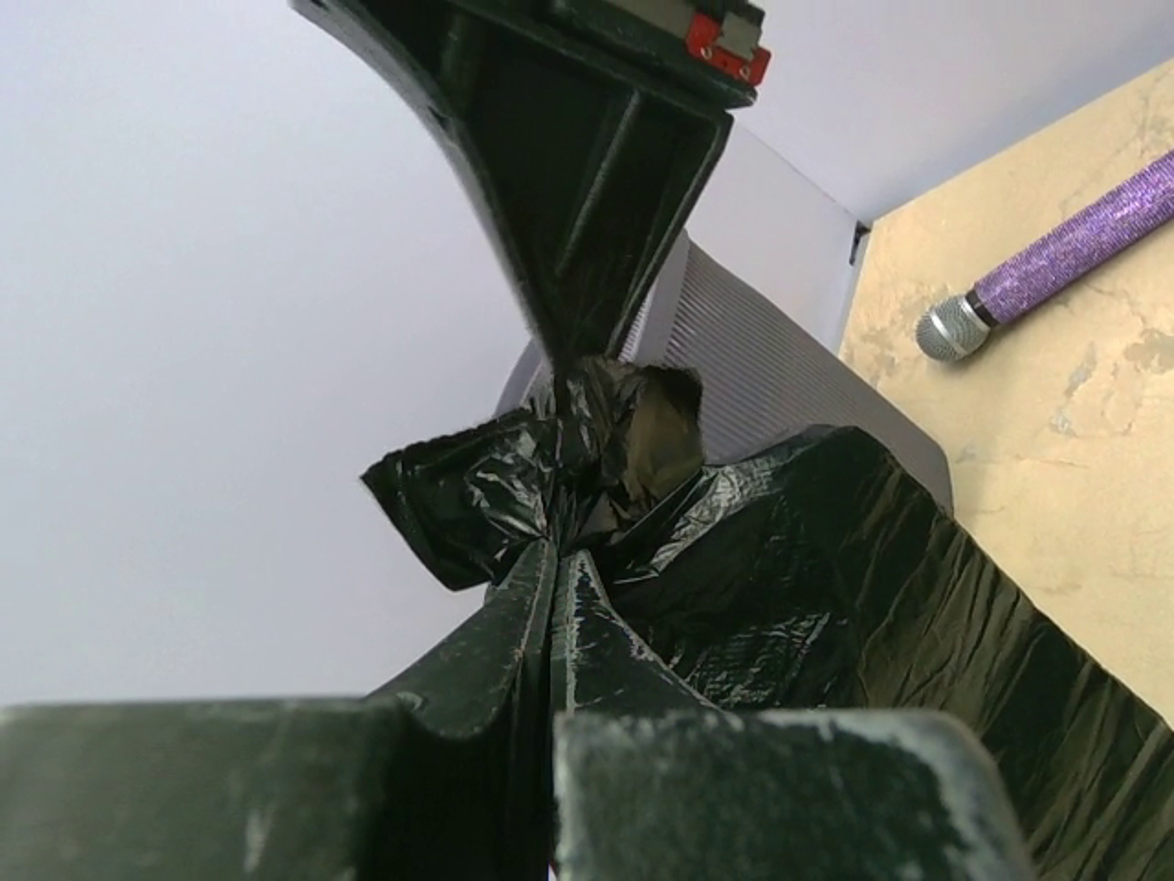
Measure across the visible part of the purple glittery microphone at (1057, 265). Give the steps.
Physical span ~ 4.0 cm
Opposite edges: (1040, 239), (1069, 283)
Apparent span = sqrt((1069 - 1040)**2 + (283 - 239)**2) = 53 px
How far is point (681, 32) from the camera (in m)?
0.143
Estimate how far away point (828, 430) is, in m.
0.149
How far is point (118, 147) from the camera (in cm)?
52.7
